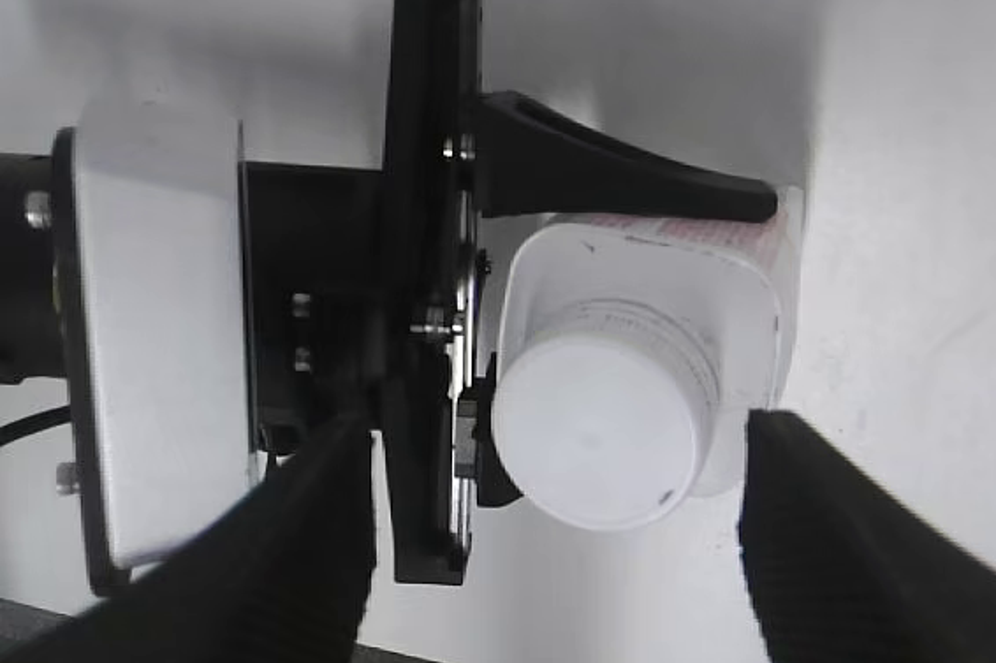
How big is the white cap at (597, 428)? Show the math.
Physical size ≈ 4.0 cm
Edges: (529, 497), (682, 344)
Apparent size = √((682 - 529)² + (497 - 344)²) = 216 px
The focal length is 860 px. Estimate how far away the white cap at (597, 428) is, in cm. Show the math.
Depth = focal length · physical size / apparent size = 860 · 4.0 / 216 = 15.9 cm
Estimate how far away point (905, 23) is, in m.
0.22
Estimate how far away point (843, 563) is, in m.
0.08
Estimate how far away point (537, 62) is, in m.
0.26
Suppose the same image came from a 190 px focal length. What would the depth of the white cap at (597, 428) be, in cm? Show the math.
Depth = focal length · physical size / apparent size = 190 · 4.0 / 216 = 3.5 cm
